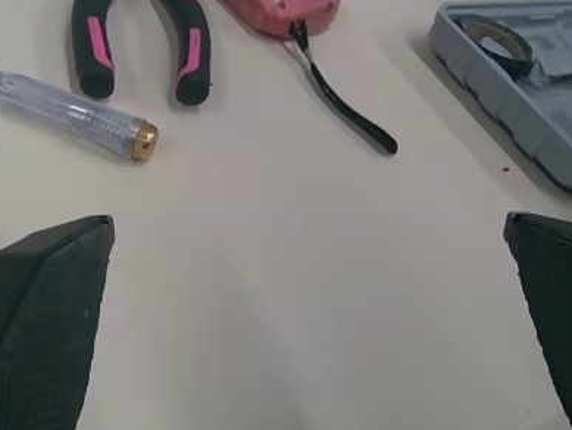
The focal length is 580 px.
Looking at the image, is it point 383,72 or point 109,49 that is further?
point 383,72

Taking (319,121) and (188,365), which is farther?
(319,121)

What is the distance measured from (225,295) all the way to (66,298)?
3.54 inches

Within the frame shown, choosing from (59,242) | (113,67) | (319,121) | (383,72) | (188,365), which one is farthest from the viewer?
(383,72)

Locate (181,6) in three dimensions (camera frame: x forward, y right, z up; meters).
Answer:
(0.233, -0.043, 0.085)

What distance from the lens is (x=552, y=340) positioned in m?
0.089

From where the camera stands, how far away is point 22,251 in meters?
0.076

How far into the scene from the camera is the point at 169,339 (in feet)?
0.502

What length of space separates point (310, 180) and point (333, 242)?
2.7 centimetres

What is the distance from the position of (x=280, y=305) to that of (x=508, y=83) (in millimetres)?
160

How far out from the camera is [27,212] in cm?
16.1

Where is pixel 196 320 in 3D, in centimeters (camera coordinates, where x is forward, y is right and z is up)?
(15.9, -2.4, -2.8)

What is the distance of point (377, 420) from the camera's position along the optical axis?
0.159 m

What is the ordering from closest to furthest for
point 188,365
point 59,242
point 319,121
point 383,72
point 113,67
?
point 59,242
point 188,365
point 113,67
point 319,121
point 383,72

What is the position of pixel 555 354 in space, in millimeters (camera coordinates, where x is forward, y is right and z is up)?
(88, 40, -21)

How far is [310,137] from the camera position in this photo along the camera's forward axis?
225 mm

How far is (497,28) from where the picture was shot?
0.307 metres

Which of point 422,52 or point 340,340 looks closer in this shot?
point 340,340

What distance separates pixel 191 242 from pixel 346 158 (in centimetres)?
7.7

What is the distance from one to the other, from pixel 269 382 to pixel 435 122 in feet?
0.492

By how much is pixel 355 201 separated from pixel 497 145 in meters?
0.091

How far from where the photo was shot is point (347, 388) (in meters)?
0.162

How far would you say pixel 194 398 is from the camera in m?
0.146
